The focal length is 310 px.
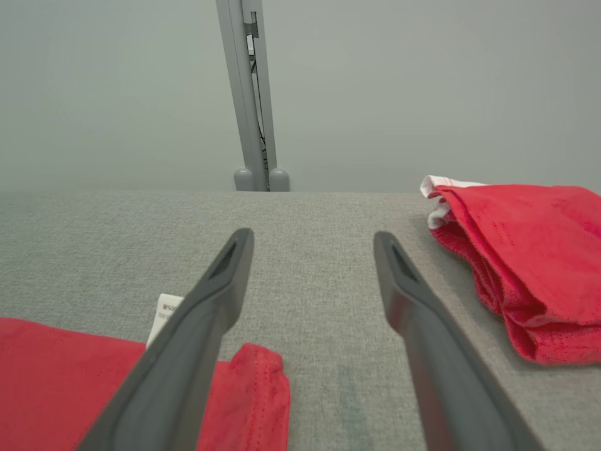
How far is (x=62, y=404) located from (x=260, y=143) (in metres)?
0.52

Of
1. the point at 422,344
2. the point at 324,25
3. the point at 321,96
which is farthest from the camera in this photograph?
the point at 321,96

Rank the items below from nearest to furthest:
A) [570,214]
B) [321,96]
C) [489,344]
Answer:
[489,344]
[570,214]
[321,96]

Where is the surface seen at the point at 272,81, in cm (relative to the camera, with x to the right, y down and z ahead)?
(-4.7, -24.3, 51.5)

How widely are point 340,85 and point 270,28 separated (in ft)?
0.46

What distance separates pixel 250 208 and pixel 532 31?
493 mm

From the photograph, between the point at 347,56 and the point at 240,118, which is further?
the point at 240,118

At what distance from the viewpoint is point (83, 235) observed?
0.27m

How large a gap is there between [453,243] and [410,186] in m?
0.41

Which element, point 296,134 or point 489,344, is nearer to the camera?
point 489,344

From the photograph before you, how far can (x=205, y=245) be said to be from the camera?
248 millimetres

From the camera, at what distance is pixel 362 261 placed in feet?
0.74

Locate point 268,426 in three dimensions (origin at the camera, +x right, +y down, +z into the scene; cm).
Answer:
(-1.4, 8.6, 13.1)

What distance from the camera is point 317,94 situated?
519 mm

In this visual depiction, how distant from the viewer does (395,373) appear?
157 mm

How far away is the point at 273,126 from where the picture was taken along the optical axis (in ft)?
1.85

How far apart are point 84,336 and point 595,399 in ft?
0.90

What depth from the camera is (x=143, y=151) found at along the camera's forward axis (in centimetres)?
61.8

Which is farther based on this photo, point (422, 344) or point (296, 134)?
point (296, 134)

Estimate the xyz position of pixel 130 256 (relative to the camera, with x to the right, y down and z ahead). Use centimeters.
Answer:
(-13.0, 2.4, 24.0)

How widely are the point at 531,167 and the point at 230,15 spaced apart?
23.18 inches

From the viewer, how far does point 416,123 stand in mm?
526

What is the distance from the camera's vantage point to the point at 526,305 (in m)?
0.15
